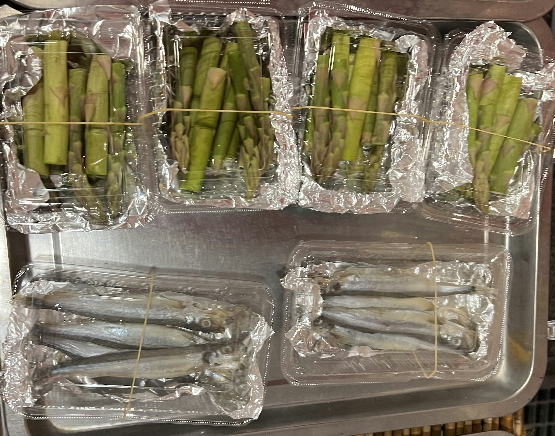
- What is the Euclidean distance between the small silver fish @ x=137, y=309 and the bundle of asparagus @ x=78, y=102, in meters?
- 0.149 m
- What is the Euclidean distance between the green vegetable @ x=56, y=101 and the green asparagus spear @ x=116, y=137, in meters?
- 0.043 m
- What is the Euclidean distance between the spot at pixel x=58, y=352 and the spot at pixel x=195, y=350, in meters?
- 0.097 m
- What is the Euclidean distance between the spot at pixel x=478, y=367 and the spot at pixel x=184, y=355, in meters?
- 0.239 m
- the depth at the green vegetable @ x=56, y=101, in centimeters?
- 33.2 cm
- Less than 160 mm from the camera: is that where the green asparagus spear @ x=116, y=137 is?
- no
